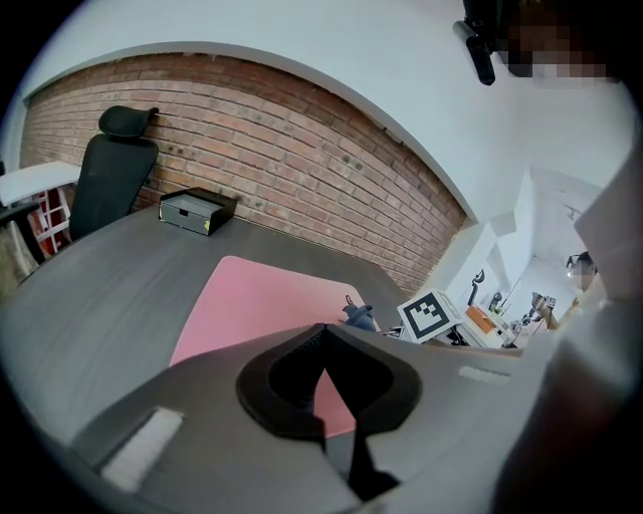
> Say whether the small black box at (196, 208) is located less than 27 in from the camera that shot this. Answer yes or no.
yes
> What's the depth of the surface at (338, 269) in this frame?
64 cm
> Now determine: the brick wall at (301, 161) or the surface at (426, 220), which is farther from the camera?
the surface at (426, 220)
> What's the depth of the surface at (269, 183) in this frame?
62 cm
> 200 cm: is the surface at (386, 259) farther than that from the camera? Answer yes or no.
no
